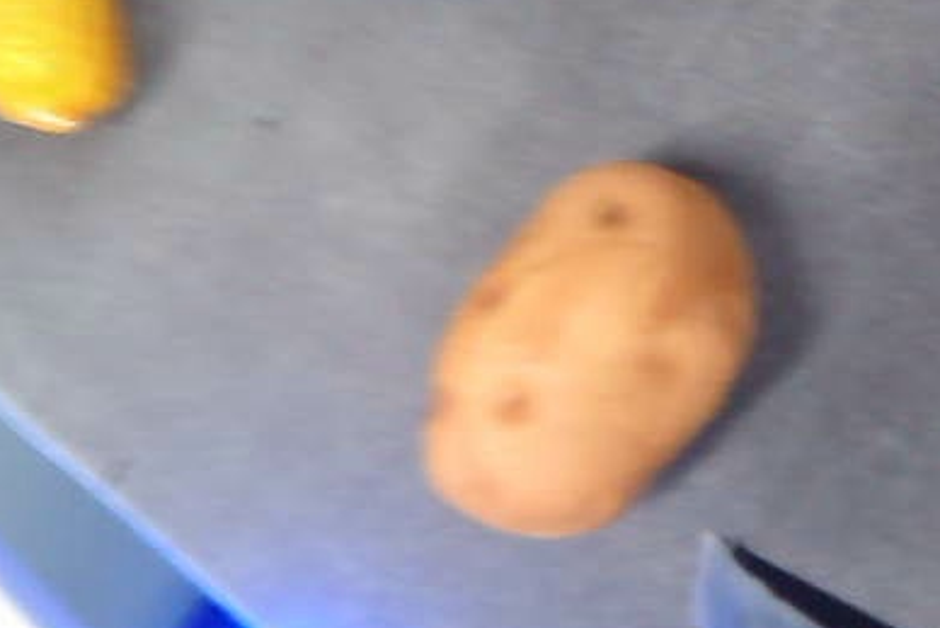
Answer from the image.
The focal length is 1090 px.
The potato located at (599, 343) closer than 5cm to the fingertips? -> nope
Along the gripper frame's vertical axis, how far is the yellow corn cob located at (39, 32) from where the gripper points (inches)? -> 1.7in up
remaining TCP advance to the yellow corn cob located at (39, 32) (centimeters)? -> roughly 21.6cm
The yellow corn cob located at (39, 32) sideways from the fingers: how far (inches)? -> 3.5in to the left
